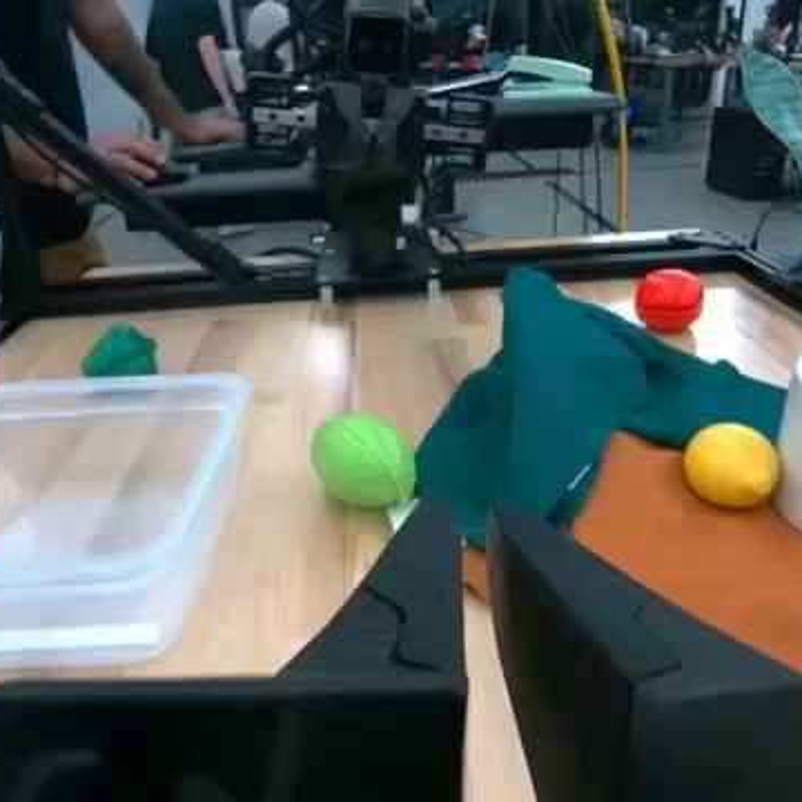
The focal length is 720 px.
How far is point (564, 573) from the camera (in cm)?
7.9
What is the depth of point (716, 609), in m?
0.291
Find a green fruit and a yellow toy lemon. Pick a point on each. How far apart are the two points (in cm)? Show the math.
Green fruit: pixel (364, 464), depth ≈ 37.8 cm
Yellow toy lemon: pixel (731, 457), depth ≈ 36.5 cm
Offset across the image ≈ 18.7 cm
Depth offset = 37.8 - 36.5 = 1.3 cm
Distance = sqrt(offset across the image^2 + depth offset^2) = sqrt(18.7^2 + 1.3^2) = 18.7 cm
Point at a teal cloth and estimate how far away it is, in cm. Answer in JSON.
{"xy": [582, 379], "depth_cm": 45.7}
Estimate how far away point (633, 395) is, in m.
0.477
